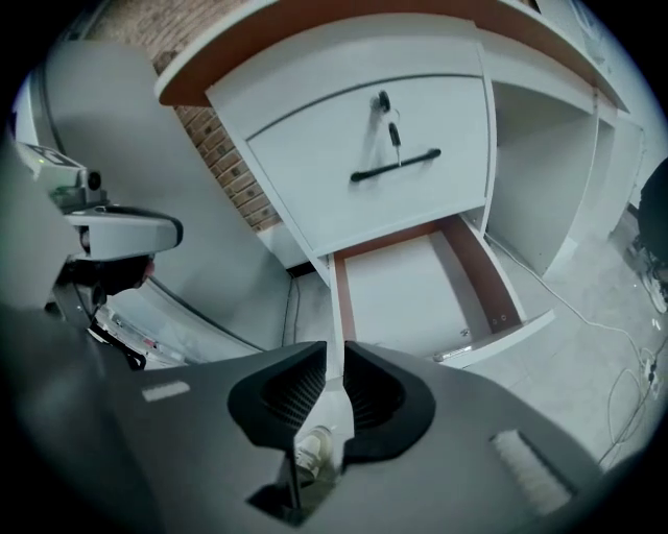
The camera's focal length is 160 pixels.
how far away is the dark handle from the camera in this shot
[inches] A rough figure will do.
Approximately 6 in.

